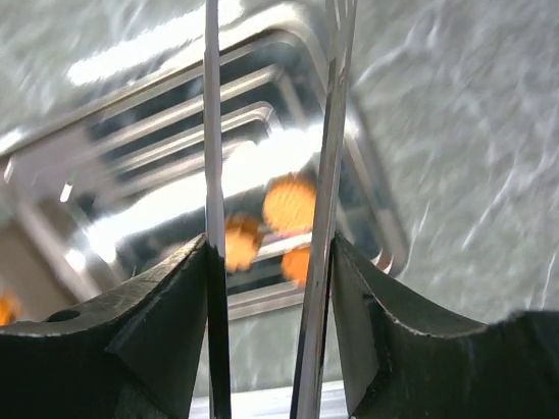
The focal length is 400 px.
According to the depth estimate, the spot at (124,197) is 38.1 cm from the camera.
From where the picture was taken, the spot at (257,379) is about 48.2 cm away.
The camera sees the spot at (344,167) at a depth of 33.0 cm.
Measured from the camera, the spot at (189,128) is 33.7 cm away.
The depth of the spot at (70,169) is 37.4 cm.
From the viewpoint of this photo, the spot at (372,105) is 30.6 cm away.
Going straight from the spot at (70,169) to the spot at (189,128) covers 12.8 cm.
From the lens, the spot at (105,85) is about 32.9 cm away.
